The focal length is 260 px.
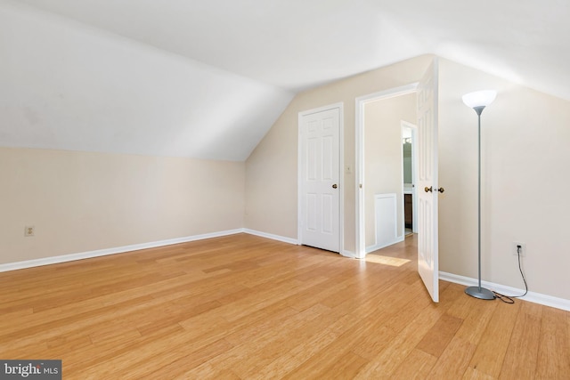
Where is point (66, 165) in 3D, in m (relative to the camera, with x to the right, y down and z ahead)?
(-2.72, -0.31, 3.23)

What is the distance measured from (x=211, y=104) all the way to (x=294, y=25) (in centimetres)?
181

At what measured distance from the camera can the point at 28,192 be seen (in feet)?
9.82

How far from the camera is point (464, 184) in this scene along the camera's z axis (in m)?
2.52

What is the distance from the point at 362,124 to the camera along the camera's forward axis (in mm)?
3361

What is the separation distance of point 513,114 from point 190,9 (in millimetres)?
2822

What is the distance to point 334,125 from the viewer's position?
364 cm

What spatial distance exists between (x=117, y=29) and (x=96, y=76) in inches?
24.2

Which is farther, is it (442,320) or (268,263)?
(268,263)

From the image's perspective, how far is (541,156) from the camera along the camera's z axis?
2.14m

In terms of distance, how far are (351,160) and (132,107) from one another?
2.80 m

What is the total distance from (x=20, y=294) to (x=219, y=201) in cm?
282

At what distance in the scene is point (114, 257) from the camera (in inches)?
133

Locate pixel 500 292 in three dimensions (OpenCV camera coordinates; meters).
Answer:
(1.91, 0.91, 2.31)

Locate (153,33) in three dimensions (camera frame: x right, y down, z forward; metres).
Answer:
(-1.19, -1.42, 2.35)

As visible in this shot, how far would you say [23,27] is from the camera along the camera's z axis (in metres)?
2.10

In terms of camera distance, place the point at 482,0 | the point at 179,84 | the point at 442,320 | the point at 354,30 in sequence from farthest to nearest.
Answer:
the point at 179,84 > the point at 354,30 > the point at 442,320 > the point at 482,0

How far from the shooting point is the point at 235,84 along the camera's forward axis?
348cm

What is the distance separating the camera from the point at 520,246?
2.23 m

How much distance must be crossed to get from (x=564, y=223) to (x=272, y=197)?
3.52m

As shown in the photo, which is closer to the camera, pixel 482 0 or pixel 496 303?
pixel 482 0

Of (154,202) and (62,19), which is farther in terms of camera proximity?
(154,202)

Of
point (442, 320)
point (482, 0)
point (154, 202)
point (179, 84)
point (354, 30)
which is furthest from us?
point (154, 202)
